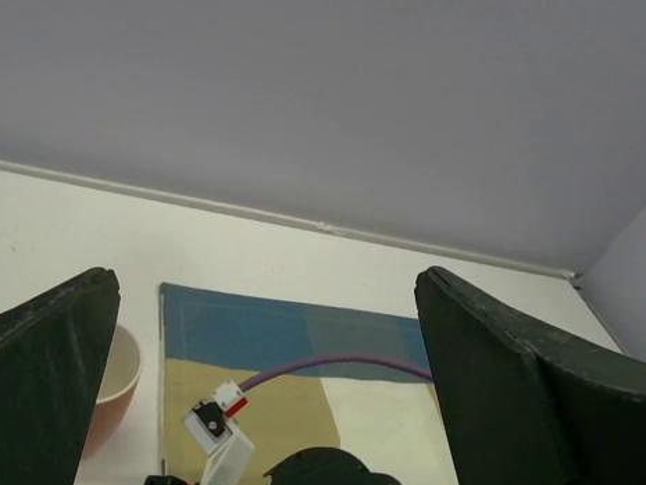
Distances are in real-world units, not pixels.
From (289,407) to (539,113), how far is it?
555mm

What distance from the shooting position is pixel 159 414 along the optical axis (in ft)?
1.640

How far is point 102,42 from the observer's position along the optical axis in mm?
609

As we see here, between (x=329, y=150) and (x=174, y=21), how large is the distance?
0.276 metres

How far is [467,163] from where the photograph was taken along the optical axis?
841 millimetres

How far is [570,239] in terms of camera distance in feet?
3.310

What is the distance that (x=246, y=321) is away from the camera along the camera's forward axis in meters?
0.633

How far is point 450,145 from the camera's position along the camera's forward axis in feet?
2.658

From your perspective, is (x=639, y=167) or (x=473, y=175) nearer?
(x=473, y=175)

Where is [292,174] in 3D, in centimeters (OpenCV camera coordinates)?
(-4.6, -10.0, 79.1)

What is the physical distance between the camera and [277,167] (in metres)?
0.776

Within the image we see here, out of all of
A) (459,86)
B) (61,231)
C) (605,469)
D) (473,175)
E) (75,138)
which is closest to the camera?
(605,469)

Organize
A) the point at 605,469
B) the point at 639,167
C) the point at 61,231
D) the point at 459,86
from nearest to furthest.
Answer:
the point at 605,469 < the point at 61,231 < the point at 459,86 < the point at 639,167

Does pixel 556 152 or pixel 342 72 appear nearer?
pixel 342 72

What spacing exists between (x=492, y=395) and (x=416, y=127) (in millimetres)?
709

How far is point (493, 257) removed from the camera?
98.6 cm

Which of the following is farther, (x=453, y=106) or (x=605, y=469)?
(x=453, y=106)

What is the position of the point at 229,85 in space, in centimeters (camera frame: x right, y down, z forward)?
(-11.9, -20.1, 67.8)

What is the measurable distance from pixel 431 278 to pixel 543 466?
63 mm

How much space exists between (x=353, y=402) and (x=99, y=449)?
10.54 inches

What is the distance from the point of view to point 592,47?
74.6cm

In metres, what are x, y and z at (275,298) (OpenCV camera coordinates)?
(-0.060, 0.069, 0.683)

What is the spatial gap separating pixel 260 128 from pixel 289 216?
161mm
